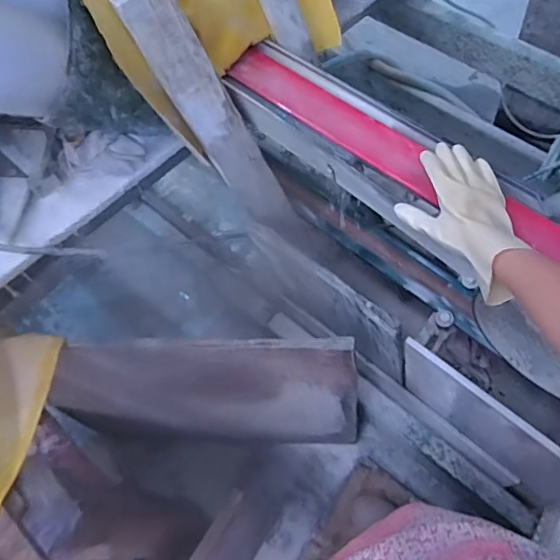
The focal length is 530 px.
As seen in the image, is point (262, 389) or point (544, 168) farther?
point (544, 168)

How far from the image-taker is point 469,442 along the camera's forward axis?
961mm

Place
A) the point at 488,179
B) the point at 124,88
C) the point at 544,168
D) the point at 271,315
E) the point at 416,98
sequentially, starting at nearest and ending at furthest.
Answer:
1. the point at 488,179
2. the point at 124,88
3. the point at 544,168
4. the point at 271,315
5. the point at 416,98

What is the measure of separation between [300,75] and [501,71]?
0.676m

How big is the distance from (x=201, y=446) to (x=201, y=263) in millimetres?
430

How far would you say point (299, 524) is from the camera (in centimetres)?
121.4

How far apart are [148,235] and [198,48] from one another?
2.684ft

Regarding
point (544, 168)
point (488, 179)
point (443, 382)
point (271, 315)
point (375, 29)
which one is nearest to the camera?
point (488, 179)

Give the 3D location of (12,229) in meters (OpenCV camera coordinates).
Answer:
(-0.351, -0.075, 0.765)

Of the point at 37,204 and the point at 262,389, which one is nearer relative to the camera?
the point at 37,204

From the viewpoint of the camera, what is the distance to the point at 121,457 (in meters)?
1.321

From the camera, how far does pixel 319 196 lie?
3.161 feet

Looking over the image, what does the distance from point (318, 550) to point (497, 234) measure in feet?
2.985

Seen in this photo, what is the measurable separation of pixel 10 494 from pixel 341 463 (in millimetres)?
812

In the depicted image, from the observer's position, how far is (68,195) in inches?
31.13

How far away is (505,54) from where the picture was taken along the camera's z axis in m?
1.128

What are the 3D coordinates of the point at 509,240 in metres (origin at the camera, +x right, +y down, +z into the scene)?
(0.234, -0.040, 0.508)

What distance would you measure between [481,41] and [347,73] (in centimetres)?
53.0

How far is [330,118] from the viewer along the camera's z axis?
72.1cm

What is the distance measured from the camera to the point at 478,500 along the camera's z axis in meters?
1.037

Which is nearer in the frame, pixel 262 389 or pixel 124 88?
pixel 124 88

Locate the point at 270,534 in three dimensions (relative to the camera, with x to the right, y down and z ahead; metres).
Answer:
(-0.007, 0.527, 1.224)

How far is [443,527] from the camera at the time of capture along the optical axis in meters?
0.635
